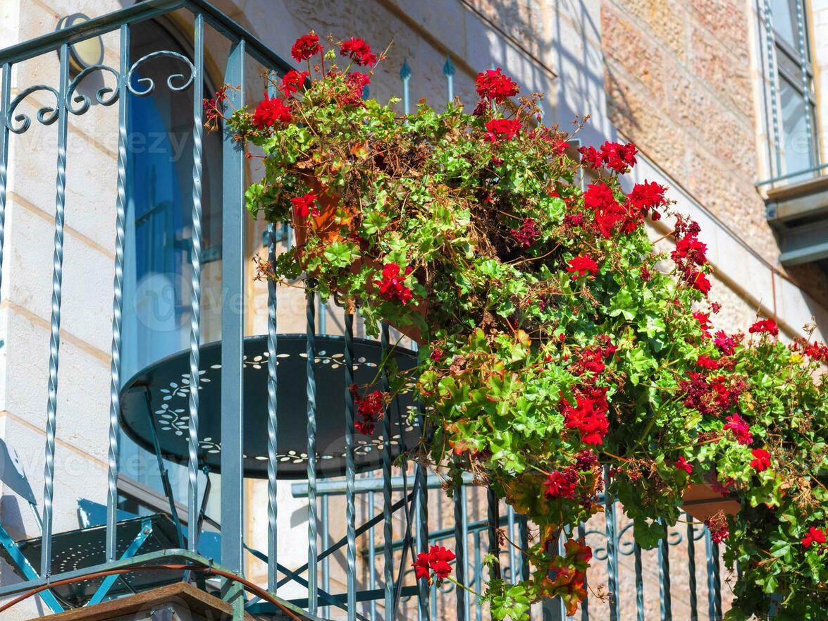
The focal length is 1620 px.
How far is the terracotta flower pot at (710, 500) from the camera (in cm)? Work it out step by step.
Opposite edges: (681, 505), (740, 505)
Real size ≈ 16.3 cm
Size in the image = 740 - 681 = 59 px
Distance from the camera = focal length × real size / size in the image = 1620 × 16.3 / 59 = 447.6 cm
